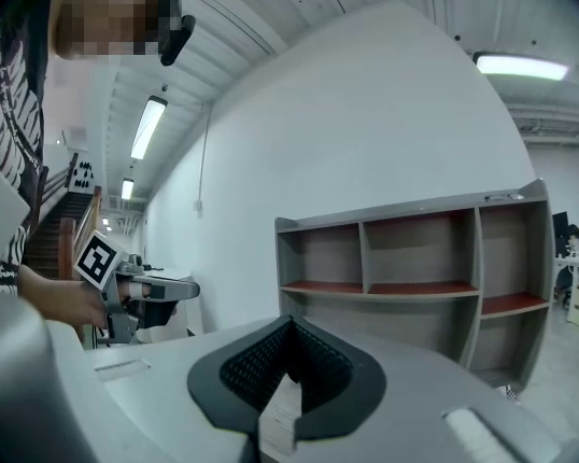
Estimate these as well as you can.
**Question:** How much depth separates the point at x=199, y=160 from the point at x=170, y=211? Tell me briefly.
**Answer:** 474 millimetres, approximately.

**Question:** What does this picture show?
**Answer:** A wide-angle indoor view shows gripper jaws over a pale surface, with an open shelving unit against a white wall and a person on the left holding a device with a black-and-white square marker.

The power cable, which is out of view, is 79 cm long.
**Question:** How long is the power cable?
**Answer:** 79 cm

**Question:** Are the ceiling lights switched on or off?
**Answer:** Switched on

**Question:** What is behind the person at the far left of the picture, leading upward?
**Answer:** It is a staircase.

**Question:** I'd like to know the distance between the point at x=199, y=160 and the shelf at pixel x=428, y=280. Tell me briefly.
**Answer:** They're about 1888 millimetres apart.

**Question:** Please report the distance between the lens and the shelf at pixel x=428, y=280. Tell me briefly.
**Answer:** Around 400 millimetres.

